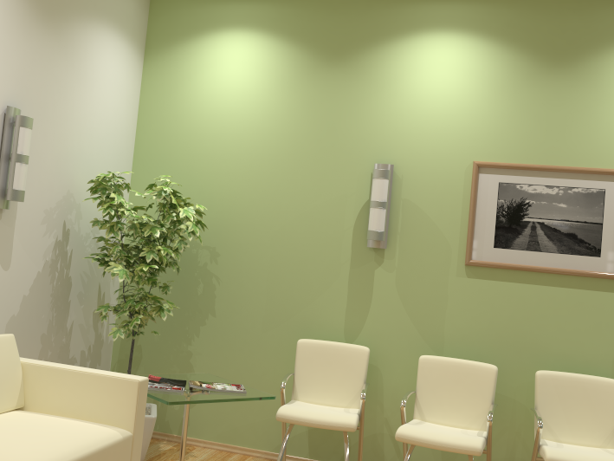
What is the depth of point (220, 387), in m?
4.521
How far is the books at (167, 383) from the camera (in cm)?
444.7
